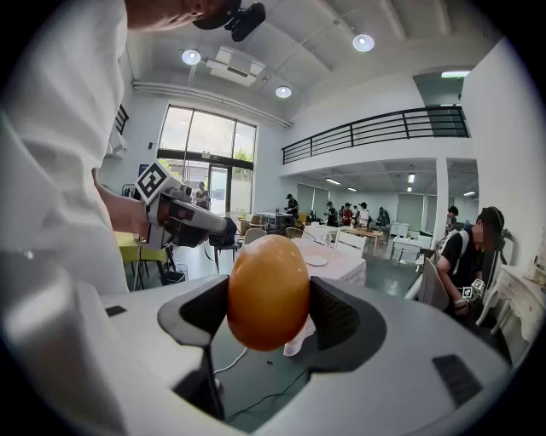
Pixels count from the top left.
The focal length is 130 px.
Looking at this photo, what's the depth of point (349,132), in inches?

Around 118.6 in

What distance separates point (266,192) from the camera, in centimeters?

Around 520.0 cm

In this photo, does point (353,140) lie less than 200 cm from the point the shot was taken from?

No

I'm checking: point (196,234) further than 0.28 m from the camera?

No

